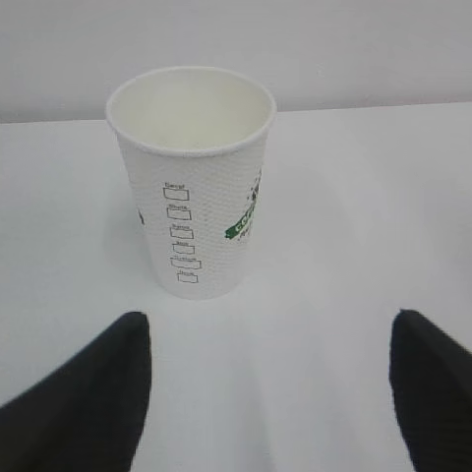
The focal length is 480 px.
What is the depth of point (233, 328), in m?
0.28
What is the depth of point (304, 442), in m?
0.23
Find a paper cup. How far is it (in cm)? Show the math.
Pixel: (190, 125)
Edges: (177, 67), (242, 274)
Span in pixels = sqrt((242 - 177)**2 + (274 - 67)**2) = 217 px
True span ~ 12.8 cm
Distance from the camera = focal length * true span / span in pixels = 480 * 12.8 / 217 = 28.3 cm
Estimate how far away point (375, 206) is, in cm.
37.7
